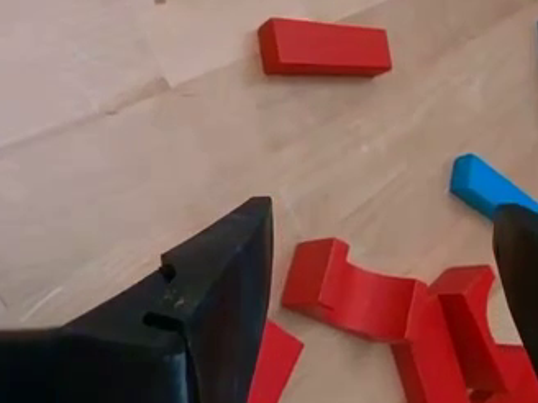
<question>How far should the jaws open to grab the red block at <307, 48>? Tell me briefly.</question>
<answer>Around 2.7 centimetres across.</answer>
<question>How far is it from the blue block at <483, 187> over to the red block at <307, 48>? Tell me briefly.</question>
<answer>About 14.4 centimetres.</answer>
<question>Which is the more faraway one, the blue block at <483, 187> or the red block at <307, 48>? Answer in a sentence.</question>
<answer>I'd go with the blue block.</answer>
